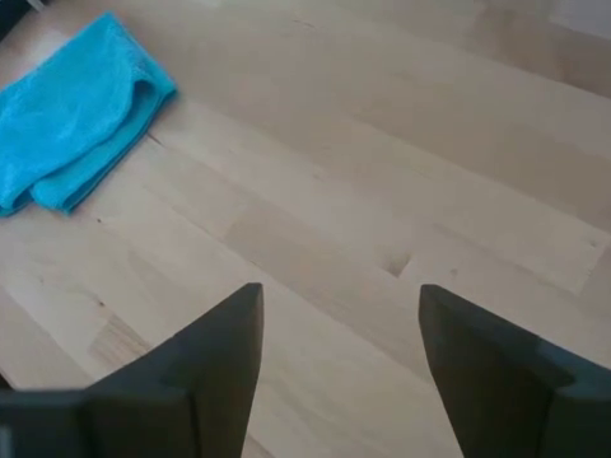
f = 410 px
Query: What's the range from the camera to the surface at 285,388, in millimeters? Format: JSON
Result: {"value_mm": 277}
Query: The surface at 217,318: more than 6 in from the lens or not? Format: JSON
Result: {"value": false}
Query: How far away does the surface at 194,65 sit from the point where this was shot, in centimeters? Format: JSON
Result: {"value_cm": 40.3}
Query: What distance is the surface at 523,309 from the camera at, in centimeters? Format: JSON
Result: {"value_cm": 25.5}
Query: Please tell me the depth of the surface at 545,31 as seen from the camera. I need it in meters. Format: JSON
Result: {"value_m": 0.315}
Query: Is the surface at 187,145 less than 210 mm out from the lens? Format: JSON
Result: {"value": false}
